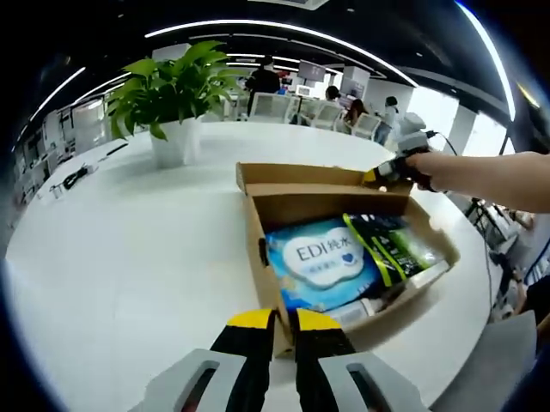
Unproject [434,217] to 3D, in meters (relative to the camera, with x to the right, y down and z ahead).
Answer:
(0.490, -0.023, 0.445)

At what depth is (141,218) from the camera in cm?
25.6

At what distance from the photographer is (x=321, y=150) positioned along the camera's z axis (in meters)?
0.637

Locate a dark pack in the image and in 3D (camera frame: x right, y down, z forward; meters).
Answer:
(378, 236), at (0.128, 0.016, 0.223)

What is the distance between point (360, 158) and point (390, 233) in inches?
21.72

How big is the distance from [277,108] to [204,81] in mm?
1793

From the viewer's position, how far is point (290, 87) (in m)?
5.184

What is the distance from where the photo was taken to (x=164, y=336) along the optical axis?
140 mm

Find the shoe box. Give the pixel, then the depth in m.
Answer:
[344, 257], 0.215 m

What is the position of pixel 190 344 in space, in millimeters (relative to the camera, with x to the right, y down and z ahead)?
(-99, 127, 143)

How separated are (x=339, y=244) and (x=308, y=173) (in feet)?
0.599

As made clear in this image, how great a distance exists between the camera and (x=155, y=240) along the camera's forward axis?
231 millimetres

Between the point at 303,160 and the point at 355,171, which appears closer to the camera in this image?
the point at 355,171

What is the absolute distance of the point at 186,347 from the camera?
14.0 centimetres

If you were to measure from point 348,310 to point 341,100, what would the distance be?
12.024 ft

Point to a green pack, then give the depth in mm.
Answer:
(417,245), 223 mm

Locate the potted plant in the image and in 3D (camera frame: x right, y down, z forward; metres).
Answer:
(176, 94), at (-0.235, -0.284, 0.270)

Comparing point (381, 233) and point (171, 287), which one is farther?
point (381, 233)

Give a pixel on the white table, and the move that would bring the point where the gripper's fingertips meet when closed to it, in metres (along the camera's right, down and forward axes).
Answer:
[129,257], offset (-0.229, 0.000, 0.072)

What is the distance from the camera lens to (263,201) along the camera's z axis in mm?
204

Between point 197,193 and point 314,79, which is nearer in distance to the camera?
point 197,193

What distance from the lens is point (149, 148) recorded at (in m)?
0.487
